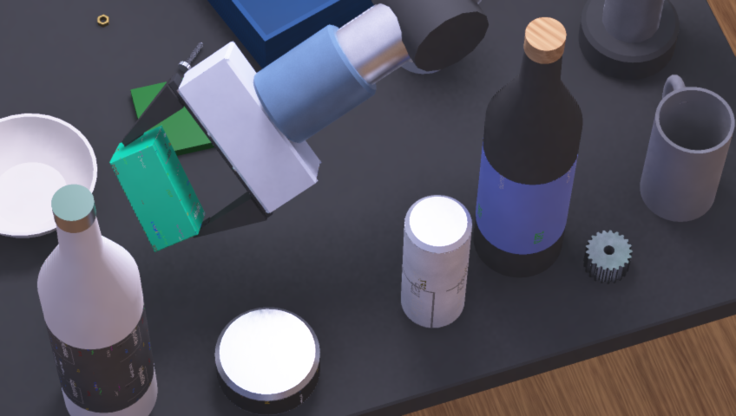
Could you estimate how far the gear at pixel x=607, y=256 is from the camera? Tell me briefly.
Depth: 1.86 m.

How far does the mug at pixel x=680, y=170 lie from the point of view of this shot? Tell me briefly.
Maybe 1.83 m.

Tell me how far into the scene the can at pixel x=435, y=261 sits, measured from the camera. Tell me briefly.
I'd estimate 1.75 m.

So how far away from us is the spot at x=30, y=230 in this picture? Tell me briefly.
I'd estimate 1.88 m.

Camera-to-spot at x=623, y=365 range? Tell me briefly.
The depth is 2.74 m.

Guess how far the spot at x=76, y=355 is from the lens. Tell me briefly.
I'd estimate 1.68 m.

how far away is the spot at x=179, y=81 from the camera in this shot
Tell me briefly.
The depth is 1.76 m.

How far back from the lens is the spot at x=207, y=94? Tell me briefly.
1.73 m from the camera.

